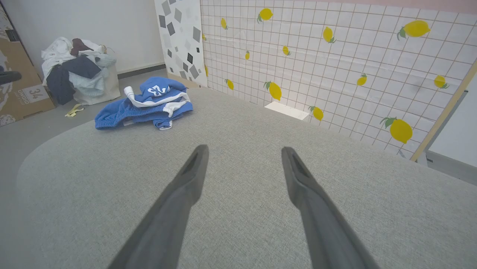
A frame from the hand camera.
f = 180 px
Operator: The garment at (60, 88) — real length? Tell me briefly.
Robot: It measures roughly 0.25 m.
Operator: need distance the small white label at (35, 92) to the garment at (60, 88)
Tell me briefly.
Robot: I'd say 0.23 m.
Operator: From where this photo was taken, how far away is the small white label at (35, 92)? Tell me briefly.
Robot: It's about 1.22 m away.
